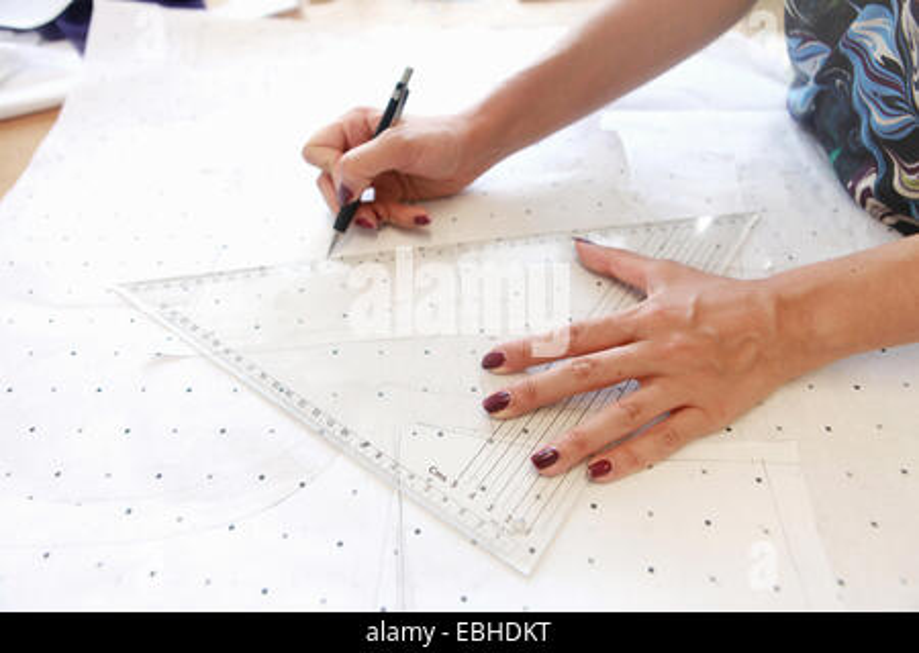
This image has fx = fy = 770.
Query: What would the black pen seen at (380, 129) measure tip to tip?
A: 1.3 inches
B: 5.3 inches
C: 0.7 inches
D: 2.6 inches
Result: B
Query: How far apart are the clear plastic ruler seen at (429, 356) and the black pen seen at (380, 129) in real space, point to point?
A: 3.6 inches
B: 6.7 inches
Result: B
